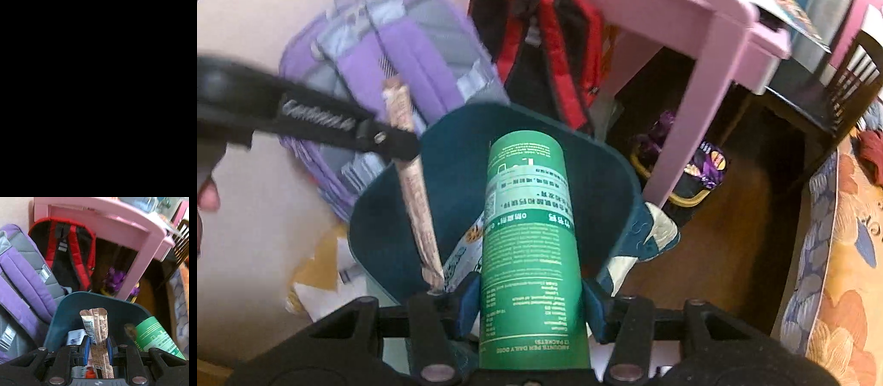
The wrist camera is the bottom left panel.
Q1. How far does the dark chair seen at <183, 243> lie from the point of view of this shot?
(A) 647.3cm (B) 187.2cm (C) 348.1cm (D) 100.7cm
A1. D

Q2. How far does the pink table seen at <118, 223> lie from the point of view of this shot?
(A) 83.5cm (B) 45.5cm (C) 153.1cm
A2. B

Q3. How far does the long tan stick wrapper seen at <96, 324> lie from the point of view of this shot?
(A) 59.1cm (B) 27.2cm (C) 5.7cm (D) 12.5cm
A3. D

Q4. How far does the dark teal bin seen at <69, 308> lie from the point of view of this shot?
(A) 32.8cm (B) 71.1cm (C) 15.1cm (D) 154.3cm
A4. A

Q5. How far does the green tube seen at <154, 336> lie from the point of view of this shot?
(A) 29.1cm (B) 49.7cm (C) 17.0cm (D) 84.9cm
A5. C

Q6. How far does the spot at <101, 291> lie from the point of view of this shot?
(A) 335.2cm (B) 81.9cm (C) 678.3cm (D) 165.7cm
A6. B

